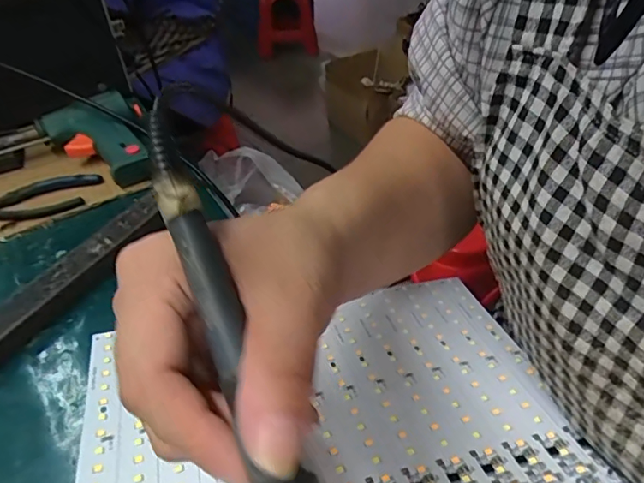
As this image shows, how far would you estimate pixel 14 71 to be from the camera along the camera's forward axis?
47.4cm

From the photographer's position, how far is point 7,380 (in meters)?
0.308

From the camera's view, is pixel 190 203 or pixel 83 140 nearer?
pixel 190 203

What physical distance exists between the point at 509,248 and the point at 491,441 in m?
0.093

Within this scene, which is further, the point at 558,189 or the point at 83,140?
the point at 83,140

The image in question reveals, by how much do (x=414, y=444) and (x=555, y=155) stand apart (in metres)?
0.144

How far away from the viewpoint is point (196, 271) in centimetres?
16.2

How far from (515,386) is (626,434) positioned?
0.261 ft

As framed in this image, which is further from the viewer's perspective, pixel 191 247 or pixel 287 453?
pixel 191 247

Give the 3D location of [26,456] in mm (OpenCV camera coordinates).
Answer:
(-155, 112, 268)

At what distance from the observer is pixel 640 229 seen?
0.166 metres

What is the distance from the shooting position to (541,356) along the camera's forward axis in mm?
238

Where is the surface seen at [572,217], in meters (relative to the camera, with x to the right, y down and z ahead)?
(0.094, -0.009, 0.193)

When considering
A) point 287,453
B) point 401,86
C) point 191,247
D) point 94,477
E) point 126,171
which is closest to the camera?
point 287,453

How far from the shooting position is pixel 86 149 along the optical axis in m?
0.483

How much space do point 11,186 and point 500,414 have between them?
0.443 metres

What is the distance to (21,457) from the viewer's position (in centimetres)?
26.8

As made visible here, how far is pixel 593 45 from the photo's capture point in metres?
0.196

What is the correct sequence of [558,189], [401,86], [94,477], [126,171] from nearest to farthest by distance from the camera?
[558,189] < [94,477] < [126,171] < [401,86]

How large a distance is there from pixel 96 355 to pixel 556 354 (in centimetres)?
23.6

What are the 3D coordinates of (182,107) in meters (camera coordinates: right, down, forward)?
(-0.307, -0.296, 1.131)

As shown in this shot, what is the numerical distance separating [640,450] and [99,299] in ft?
1.057

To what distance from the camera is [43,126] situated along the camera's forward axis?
0.496m
